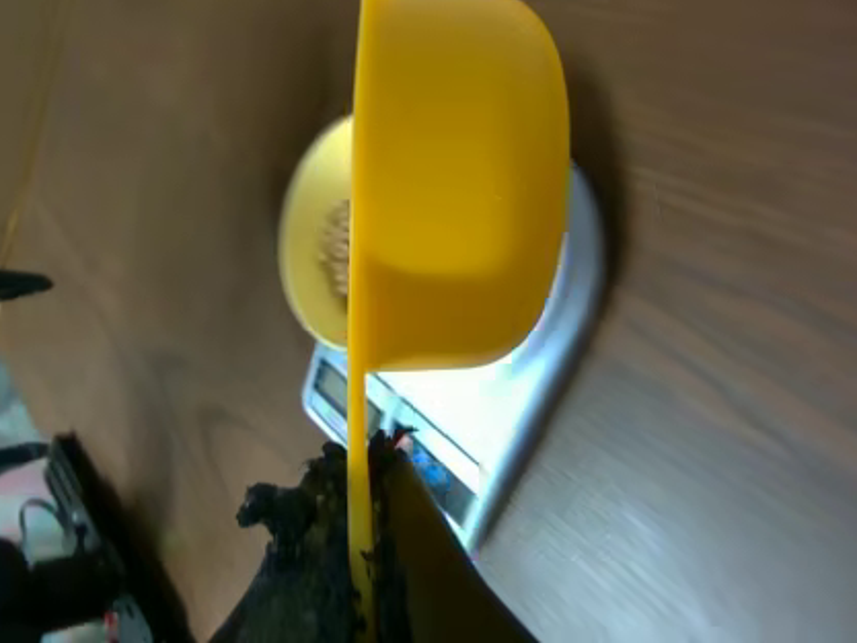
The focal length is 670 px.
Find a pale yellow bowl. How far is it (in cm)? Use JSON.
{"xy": [321, 179], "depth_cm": 36.1}
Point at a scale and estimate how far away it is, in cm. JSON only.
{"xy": [473, 409], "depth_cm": 34.2}
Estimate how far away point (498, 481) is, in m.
0.335
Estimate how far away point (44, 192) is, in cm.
90.5
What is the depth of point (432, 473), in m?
0.363
